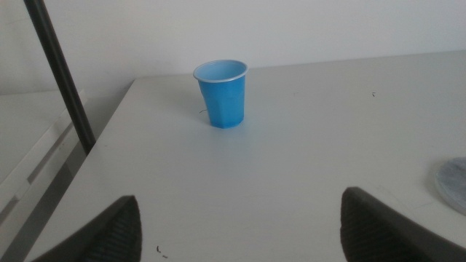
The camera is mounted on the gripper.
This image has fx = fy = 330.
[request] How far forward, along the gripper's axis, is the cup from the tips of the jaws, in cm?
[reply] 30.5 cm
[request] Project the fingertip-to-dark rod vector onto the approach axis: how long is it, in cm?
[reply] 32.5 cm
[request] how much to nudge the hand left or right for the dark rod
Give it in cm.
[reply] Left by 22.1 cm
